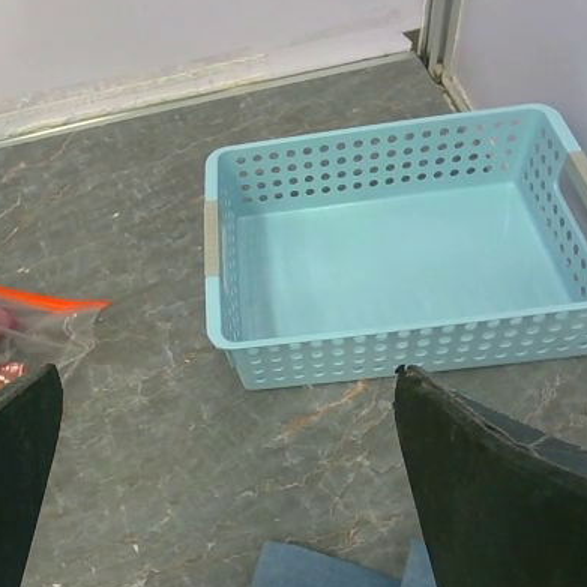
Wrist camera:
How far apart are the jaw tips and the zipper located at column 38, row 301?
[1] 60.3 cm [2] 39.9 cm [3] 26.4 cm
2
